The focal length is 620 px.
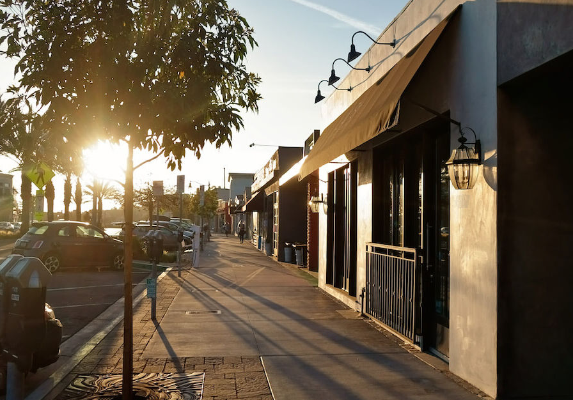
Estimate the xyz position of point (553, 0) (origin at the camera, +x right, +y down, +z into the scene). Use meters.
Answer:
(2.03, -1.52, 4.72)

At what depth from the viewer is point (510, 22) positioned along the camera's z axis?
543 centimetres

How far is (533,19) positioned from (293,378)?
4.08 m

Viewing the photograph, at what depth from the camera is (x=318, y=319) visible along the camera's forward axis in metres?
10.2

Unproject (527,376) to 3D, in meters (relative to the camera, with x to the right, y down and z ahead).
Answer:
(2.18, 1.59, 5.58)

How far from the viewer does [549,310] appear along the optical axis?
562 centimetres

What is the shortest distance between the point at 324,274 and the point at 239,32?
9.20m

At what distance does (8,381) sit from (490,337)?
4.07 m

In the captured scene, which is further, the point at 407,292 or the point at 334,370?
the point at 407,292

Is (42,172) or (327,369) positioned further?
(42,172)

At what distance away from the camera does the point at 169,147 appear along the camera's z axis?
20.2 ft

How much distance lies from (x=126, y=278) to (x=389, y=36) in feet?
20.6

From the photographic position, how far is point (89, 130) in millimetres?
5725

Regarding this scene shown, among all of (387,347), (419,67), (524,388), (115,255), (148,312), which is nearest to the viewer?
(524,388)

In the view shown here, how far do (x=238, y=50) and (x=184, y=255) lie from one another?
23680 mm

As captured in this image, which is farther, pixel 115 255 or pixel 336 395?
pixel 115 255

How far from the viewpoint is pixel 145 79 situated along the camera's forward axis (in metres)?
5.73

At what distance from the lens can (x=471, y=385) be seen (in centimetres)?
609

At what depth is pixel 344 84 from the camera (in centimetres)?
1348

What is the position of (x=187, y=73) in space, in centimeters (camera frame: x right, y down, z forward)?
(-94, -120, 596)

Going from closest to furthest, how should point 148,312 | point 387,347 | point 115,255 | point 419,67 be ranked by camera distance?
point 419,67 < point 387,347 < point 148,312 < point 115,255

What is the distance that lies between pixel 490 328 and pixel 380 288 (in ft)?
12.3

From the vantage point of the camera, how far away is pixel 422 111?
7.56m
